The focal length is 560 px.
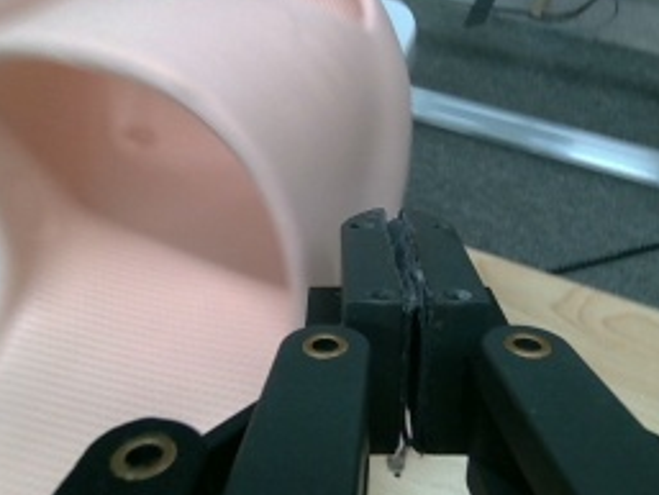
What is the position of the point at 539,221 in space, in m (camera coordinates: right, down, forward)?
(0.423, -0.052, 1.104)

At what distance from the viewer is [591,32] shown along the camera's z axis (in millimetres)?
1332

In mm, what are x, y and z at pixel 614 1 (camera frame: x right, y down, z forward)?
(730, -631, 1375)

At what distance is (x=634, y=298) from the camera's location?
1.006m

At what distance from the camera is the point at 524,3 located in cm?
141.3

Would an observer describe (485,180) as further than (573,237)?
Yes

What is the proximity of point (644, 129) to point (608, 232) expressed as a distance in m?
0.285

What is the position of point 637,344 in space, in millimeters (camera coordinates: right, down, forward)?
(177, 56, 316)

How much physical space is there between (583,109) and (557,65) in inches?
5.71

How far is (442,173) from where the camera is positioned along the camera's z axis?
118.5 centimetres

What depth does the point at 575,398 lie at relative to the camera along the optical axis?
0.200 feet

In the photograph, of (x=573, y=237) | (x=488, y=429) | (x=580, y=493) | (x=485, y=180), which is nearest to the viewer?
(x=580, y=493)

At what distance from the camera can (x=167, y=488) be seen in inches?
2.10

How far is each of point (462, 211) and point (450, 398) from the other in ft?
3.581

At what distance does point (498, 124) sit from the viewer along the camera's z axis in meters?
1.223

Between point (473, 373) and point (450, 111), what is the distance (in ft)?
4.108

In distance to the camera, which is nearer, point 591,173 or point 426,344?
point 426,344

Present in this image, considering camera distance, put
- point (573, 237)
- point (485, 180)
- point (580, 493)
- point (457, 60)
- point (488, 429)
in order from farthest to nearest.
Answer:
point (457, 60) → point (485, 180) → point (573, 237) → point (488, 429) → point (580, 493)

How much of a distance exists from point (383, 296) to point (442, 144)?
119.2 cm

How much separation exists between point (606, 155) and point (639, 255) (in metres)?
0.239

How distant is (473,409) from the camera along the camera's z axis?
78 millimetres

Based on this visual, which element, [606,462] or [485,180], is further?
[485,180]

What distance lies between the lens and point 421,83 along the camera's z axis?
131.0 cm
